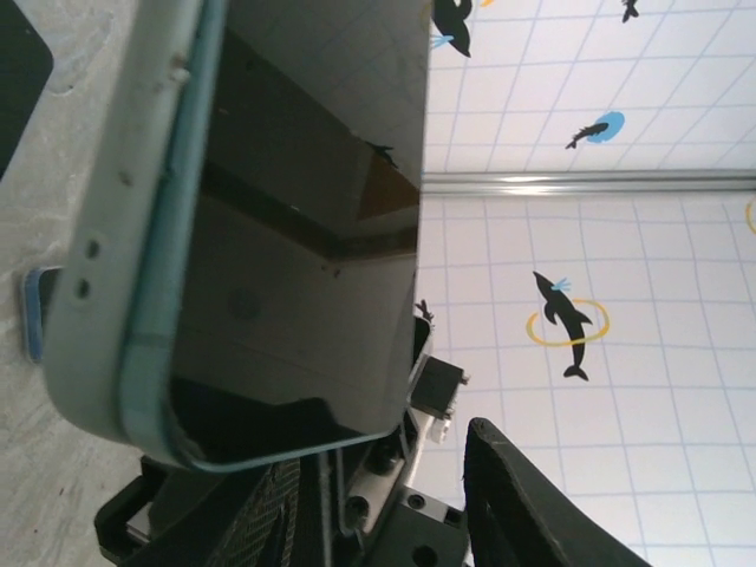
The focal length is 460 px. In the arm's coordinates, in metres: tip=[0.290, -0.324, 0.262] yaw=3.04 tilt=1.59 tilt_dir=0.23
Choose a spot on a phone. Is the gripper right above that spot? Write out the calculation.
Phone: pixel (38, 286)
Going straight down, the gripper lands at: (319, 446)
Gap right in the picture: about -0.229 m
Gap up in the picture: about -0.002 m
Picture right, in the arm's axes = (cos(yaw), sin(yaw)) = (cos(3.04), sin(3.04)) = (-0.995, 0.101)
Picture up, in the arm's axes = (-sin(yaw), cos(yaw)) = (-0.101, -0.995)
Move = gap right * picture right + gap up * picture up = -0.229 * (-0.995, 0.101) + (-0.002) * (-0.101, -0.995) = (0.228, -0.021) m
New position = tip + move = (0.290, -0.324) + (0.228, -0.021) = (0.518, -0.345) m
Length of the move = sqrt(0.228^2 + (-0.021)^2) = 0.229 m
Lined up (within 0.02 m)? 0.229 >= 0.02, so no
